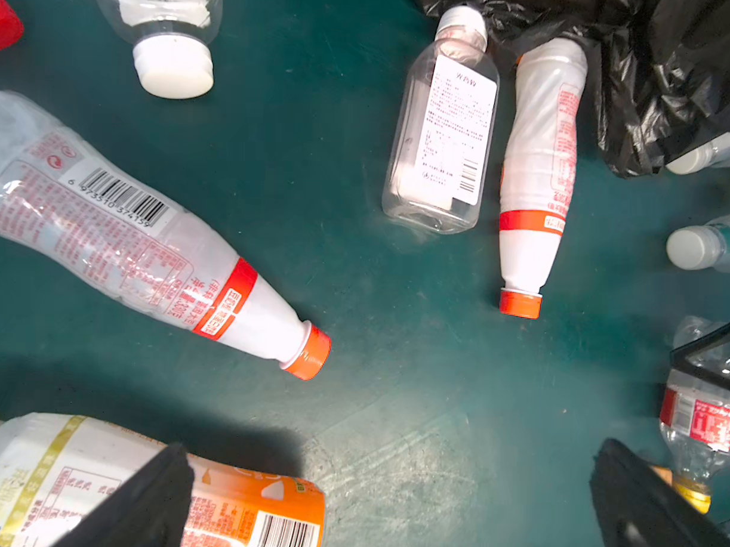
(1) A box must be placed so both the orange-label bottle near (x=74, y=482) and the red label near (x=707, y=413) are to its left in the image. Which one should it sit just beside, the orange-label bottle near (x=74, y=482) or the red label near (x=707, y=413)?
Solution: the red label
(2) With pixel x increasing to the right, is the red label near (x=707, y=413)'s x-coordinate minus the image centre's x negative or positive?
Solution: positive
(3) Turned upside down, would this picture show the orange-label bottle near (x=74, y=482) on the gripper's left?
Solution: no
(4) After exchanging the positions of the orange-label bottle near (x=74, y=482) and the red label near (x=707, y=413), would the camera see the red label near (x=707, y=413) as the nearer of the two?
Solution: yes
